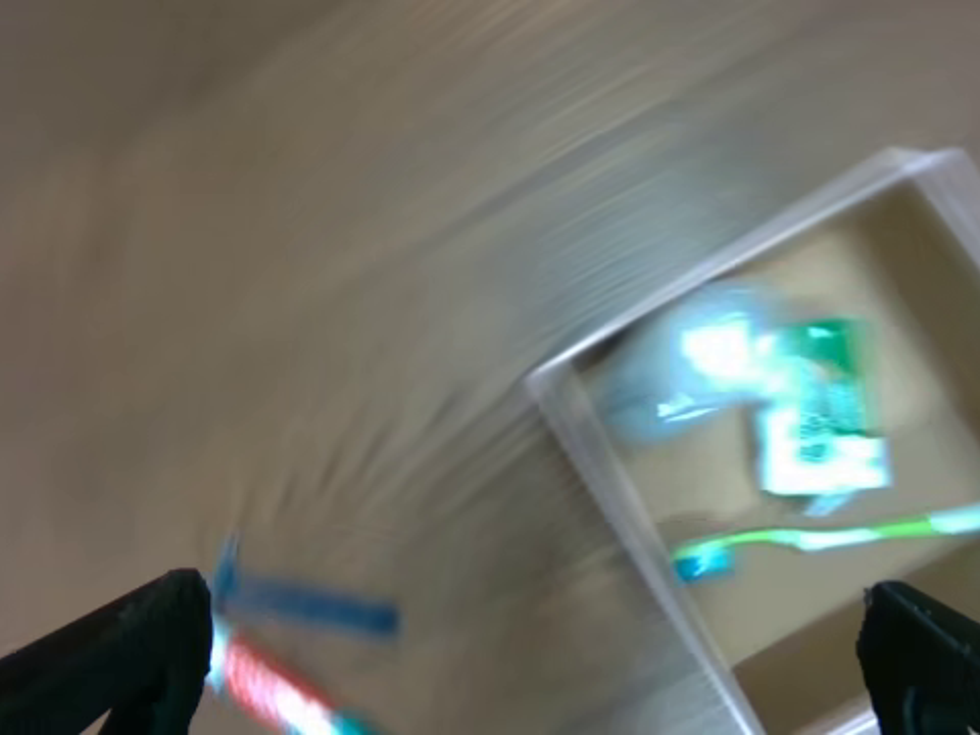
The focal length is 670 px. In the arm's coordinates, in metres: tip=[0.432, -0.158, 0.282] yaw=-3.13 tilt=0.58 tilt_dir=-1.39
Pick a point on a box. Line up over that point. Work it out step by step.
Box: at (589, 442)
Spot straight below the gripper: (592, 485)
Gap right in the picture ≈ -0.002 m
Gap up in the picture ≈ 0.025 m
Picture right, in the arm's axes = (cos(yaw), sin(yaw)) = (cos(-3.13), sin(-3.13)) = (-1.000, -0.012)
Picture up, in the arm's axes = (-sin(yaw), cos(yaw)) = (0.012, -1.000)
Move = gap right × picture right + gap up × picture up = -0.002 × (-1.000, -0.012) + 0.025 × (0.012, -1.000) = (0.002, -0.025) m
New position = tip + move = (0.432, -0.158) + (0.002, -0.025) = (0.434, -0.183) m
Distance to move = √(0.002² + (-0.025)²) = 0.025 m
Lined up already (within 0.02 m)? 0.025 ≥ 0.02, so no
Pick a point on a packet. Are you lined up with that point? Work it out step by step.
Packet: at (815, 409)
Spot straight below the gripper: (592, 485)
Gap right in the picture ≈ 0.122 m
Gap up in the picture ≈ 0.044 m
Picture right, in the arm's axes = (cos(yaw), sin(yaw)) = (cos(-3.13), sin(-3.13)) = (-1.000, -0.012)
Picture up, in the arm's axes = (-sin(yaw), cos(yaw)) = (0.012, -1.000)
Move = gap right × picture right + gap up × picture up = 0.122 × (-1.000, -0.012) + 0.044 × (0.012, -1.000) = (-0.121, -0.045) m
New position = tip + move = (0.432, -0.158) + (-0.121, -0.045) = (0.311, -0.203) m
Distance to move = √((-0.121)² + (-0.045)²) = 0.129 m
Lined up (within 0.02 m)? 0.129 ≥ 0.02, so no
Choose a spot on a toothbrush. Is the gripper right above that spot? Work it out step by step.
Toothbrush: at (846, 535)
Spot straight below the gripper: (592, 485)
Gap right in the picture ≈ 0.140 m
Gap up in the picture ≈ -0.026 m
Picture right, in the arm's axes = (cos(yaw), sin(yaw)) = (cos(-3.13), sin(-3.13)) = (-1.000, -0.012)
Picture up, in the arm's axes = (-sin(yaw), cos(yaw)) = (0.012, -1.000)
Move = gap right × picture right + gap up × picture up = 0.140 × (-1.000, -0.012) + (-0.026) × (0.012, -1.000) = (-0.140, 0.024) m
New position = tip + move = (0.432, -0.158) + (-0.140, 0.024) = (0.292, -0.134) m
Distance to move = √((-0.140)² + 0.024²) = 0.142 m
Lined up (within 0.02 m)? 0.142 ≥ 0.02, so no
